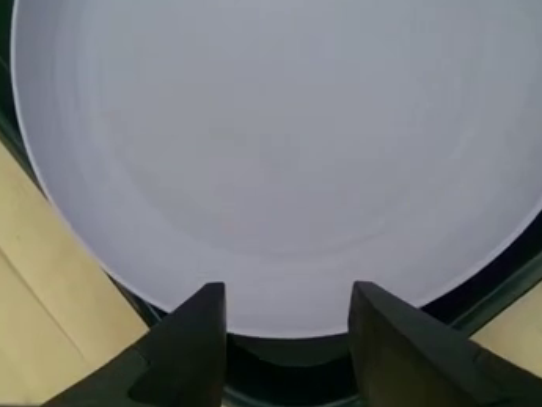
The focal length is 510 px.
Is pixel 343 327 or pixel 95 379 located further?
pixel 343 327

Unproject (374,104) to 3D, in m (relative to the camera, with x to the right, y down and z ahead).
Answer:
(0.047, -0.046, 0.240)

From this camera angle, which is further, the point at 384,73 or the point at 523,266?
the point at 384,73

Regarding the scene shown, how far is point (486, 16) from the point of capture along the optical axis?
0.731 feet

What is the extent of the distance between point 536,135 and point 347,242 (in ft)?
0.290

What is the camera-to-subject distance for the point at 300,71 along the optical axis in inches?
9.84

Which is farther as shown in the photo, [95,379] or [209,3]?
[209,3]

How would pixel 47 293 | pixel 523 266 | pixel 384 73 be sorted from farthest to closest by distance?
1. pixel 47 293
2. pixel 384 73
3. pixel 523 266

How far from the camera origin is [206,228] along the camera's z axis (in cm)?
25.2

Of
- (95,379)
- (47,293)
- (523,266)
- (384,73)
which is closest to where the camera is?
(95,379)

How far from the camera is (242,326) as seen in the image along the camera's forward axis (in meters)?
0.225

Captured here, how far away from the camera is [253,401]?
234 mm

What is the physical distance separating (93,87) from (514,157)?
0.199 m

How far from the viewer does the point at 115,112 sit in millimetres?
260

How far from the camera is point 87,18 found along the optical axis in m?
0.259

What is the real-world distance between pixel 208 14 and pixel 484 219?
0.166m

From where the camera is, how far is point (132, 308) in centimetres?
27.2

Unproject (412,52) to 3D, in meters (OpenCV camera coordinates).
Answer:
(0.063, -0.068, 0.236)

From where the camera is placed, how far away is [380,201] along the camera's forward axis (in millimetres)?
238

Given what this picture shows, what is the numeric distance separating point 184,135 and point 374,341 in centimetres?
19.2

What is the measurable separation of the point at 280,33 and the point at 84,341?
19.8 cm

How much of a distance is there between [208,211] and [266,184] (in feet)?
0.105

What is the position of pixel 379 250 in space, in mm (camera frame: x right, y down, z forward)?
(48, 21, 229)
